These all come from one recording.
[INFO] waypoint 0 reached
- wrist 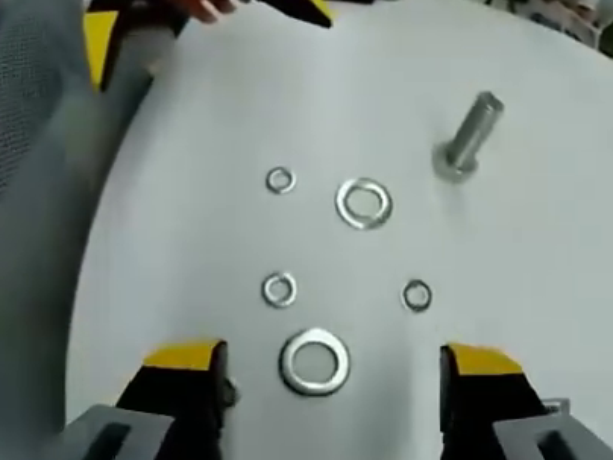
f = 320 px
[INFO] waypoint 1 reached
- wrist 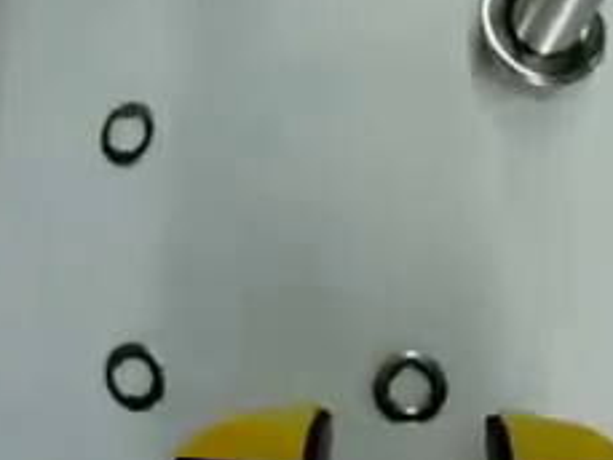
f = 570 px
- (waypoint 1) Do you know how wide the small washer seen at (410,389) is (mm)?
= 19
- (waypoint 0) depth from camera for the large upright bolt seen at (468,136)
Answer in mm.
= 181
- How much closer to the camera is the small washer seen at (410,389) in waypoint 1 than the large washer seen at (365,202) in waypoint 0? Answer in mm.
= 58
